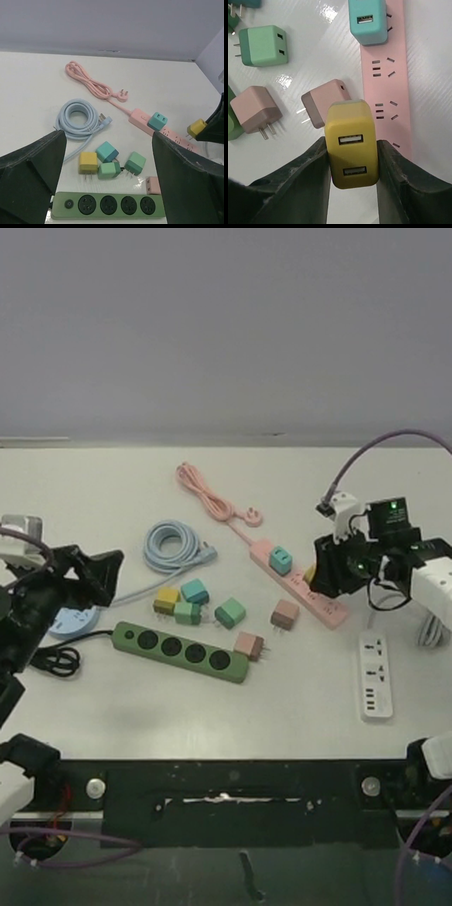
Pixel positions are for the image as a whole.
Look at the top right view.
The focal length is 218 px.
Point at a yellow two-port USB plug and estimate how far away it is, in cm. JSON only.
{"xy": [351, 142], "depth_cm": 11.2}
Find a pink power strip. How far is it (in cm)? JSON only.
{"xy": [384, 67], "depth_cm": 21.1}
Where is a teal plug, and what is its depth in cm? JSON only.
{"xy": [367, 11], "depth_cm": 16.4}
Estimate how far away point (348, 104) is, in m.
0.13
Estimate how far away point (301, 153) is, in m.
0.27
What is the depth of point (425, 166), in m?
0.24
